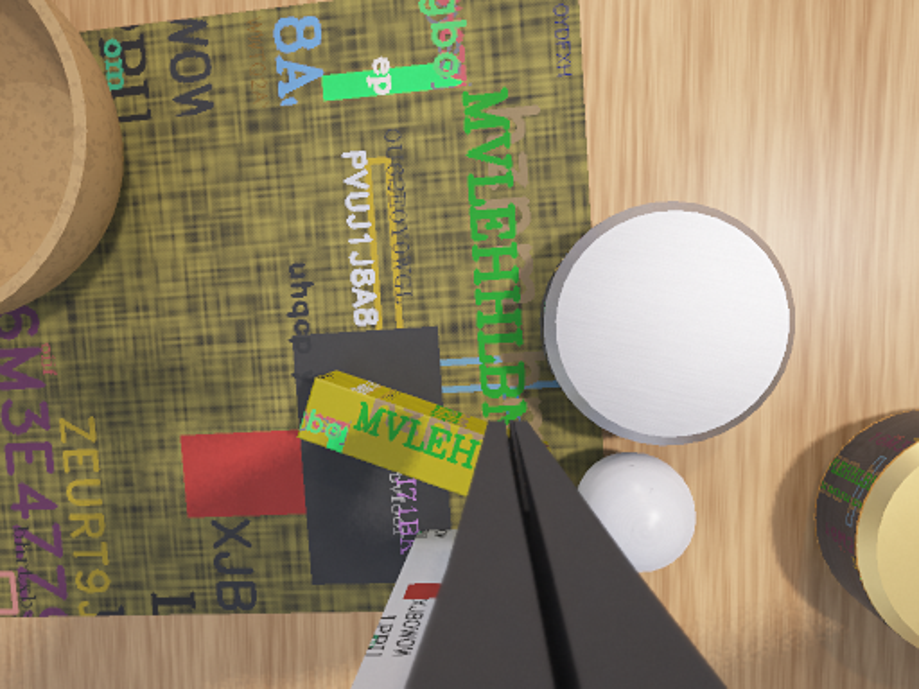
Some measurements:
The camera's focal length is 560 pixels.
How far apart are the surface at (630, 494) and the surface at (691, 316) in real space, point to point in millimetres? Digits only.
64
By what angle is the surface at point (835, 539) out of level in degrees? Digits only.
90
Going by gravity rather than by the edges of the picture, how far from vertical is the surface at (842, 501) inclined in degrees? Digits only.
0
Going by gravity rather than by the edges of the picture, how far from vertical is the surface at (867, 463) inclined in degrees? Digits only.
0
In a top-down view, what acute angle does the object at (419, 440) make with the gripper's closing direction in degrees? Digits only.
17
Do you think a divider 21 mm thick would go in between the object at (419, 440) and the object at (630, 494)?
no
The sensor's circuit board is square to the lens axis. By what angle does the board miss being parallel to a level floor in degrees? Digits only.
6
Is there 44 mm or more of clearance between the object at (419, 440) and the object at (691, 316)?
no
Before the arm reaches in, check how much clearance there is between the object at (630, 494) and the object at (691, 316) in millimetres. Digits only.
6
